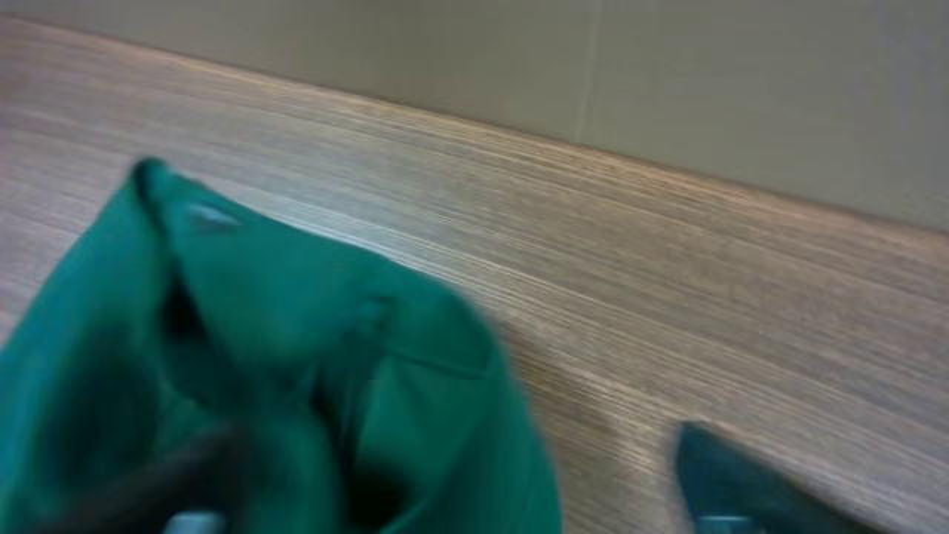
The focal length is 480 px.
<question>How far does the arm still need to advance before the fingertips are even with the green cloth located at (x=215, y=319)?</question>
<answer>Around 17.1cm</answer>
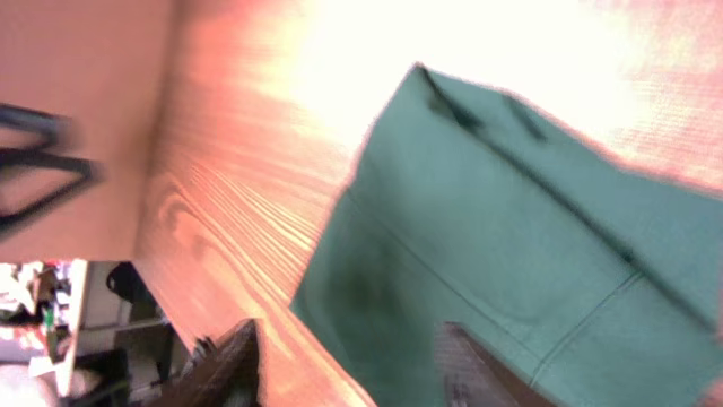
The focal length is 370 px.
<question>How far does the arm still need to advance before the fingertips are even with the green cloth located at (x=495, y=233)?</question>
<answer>Around 14.0cm</answer>
